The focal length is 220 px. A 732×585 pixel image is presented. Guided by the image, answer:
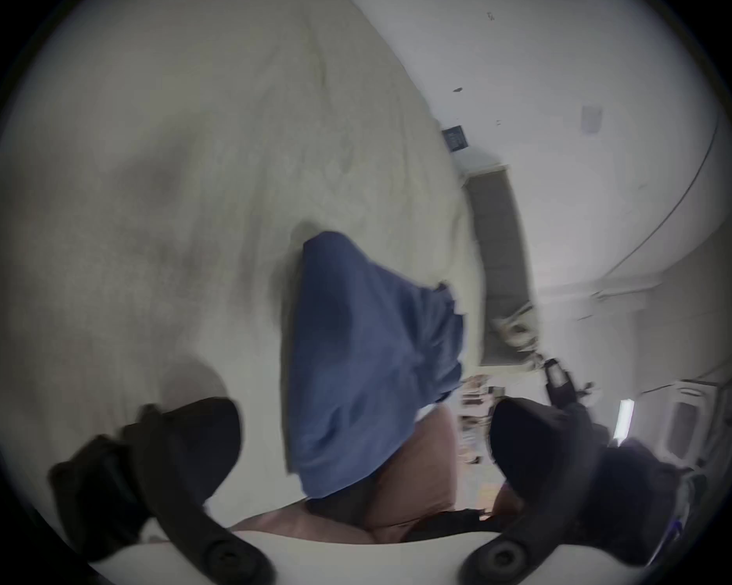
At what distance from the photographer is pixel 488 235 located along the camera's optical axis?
106.5cm

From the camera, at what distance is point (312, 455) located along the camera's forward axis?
0.417ft

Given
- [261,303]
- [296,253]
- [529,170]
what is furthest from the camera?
[529,170]

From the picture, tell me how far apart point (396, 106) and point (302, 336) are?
457mm

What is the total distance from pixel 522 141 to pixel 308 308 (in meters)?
1.534

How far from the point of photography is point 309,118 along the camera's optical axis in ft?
0.491

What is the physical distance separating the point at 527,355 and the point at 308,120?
3.731 ft

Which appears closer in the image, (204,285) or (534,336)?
(204,285)

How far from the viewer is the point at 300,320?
13.7 cm

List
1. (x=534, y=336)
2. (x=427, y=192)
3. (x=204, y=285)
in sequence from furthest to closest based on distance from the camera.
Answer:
(x=534, y=336), (x=427, y=192), (x=204, y=285)

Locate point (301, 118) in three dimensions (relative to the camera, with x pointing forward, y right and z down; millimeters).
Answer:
(142, -53, -143)

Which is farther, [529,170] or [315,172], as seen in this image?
[529,170]

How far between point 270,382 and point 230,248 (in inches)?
3.10

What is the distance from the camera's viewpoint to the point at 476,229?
1103mm

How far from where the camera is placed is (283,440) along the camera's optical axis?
117mm

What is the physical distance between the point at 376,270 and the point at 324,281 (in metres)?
0.076

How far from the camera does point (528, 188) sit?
1.301 m

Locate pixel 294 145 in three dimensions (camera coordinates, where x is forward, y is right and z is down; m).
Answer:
(0.138, -0.053, -0.111)

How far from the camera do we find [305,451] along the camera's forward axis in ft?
0.409

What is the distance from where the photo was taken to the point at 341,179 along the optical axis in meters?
0.184

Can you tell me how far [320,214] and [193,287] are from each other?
0.106 m

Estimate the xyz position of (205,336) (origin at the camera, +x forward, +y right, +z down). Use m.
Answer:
(0.087, -0.076, 0.021)

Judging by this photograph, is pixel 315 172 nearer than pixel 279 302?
No
